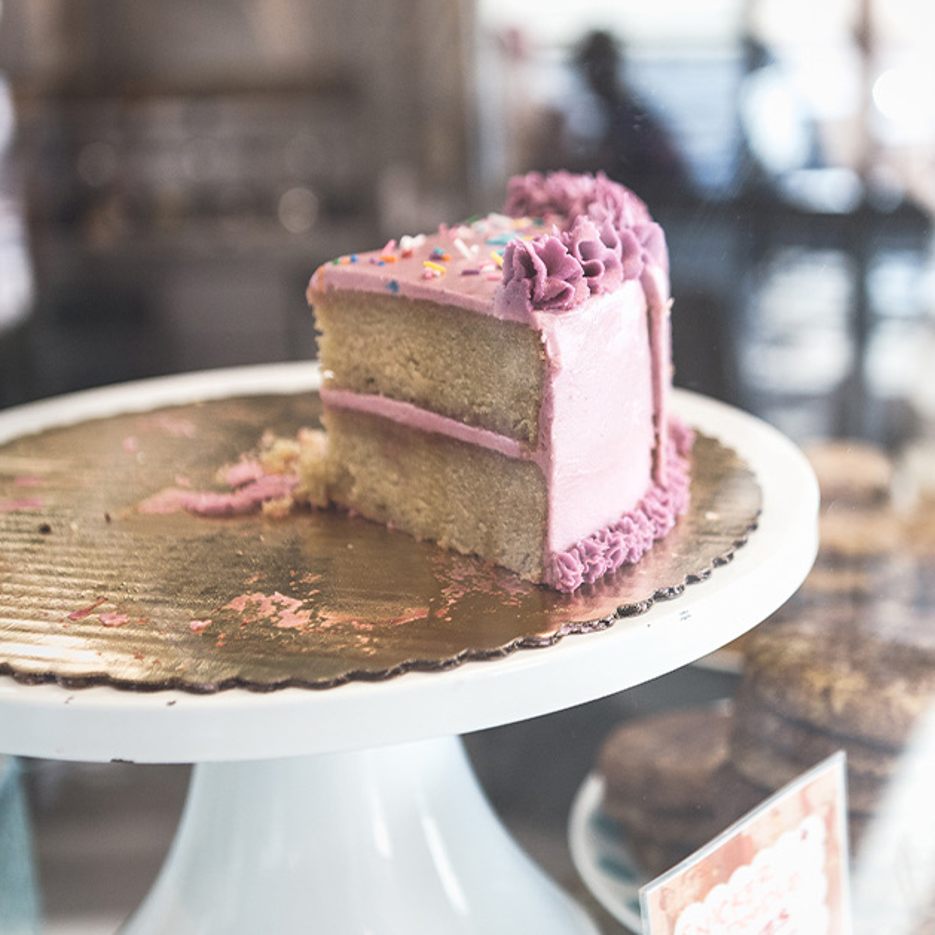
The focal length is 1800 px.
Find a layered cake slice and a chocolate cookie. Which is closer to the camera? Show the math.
Layered cake slice: at (510, 381), depth ≈ 54.6 cm
Chocolate cookie: at (874, 688), depth ≈ 60.5 cm
Compare the depths: 54.6 < 60.5
Answer: layered cake slice
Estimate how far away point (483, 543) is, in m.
0.561
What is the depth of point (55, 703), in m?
0.447
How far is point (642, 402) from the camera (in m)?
0.571
